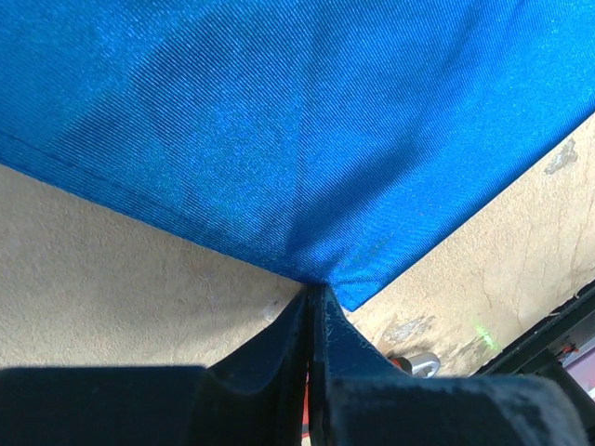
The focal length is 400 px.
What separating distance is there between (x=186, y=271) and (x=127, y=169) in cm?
3.8

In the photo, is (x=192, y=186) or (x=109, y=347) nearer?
(x=192, y=186)

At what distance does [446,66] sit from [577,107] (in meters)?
0.070

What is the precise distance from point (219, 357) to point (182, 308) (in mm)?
36

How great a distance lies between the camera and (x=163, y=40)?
3.10 inches

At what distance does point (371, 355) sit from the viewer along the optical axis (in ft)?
0.278

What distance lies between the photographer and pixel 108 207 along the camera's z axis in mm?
97

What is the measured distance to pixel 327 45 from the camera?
9.0 centimetres

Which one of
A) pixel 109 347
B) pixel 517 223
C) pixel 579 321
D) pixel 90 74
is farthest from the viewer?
pixel 579 321

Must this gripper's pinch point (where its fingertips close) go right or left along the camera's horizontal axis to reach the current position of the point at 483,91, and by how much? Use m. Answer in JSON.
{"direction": "right", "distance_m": 0.050}

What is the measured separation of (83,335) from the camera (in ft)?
0.396

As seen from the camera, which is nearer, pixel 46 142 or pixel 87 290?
pixel 46 142

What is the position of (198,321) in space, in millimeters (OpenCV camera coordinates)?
(-32, 33, 136)

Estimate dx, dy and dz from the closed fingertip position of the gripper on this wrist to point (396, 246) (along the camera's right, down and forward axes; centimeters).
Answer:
(3.1, -1.7, 0.1)

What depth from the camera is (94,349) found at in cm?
12.6

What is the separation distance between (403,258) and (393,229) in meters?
0.019

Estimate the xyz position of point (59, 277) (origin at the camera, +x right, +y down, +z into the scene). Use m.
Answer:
(-0.059, 0.014, 0.105)

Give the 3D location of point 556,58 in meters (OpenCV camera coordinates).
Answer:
(0.081, -0.052, 0.118)

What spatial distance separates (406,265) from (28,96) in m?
0.131

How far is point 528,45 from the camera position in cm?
11.1

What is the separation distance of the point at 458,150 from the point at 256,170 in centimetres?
6.9

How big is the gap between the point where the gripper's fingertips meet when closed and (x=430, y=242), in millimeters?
51

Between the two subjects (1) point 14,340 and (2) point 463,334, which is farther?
(2) point 463,334

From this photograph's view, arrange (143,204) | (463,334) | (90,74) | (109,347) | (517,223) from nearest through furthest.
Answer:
(90,74), (143,204), (109,347), (517,223), (463,334)

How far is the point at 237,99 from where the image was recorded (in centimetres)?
9.2

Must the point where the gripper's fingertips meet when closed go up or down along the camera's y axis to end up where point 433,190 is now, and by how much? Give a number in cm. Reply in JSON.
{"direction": "up", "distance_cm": 3.8}

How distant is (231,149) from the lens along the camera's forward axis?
0.099 metres
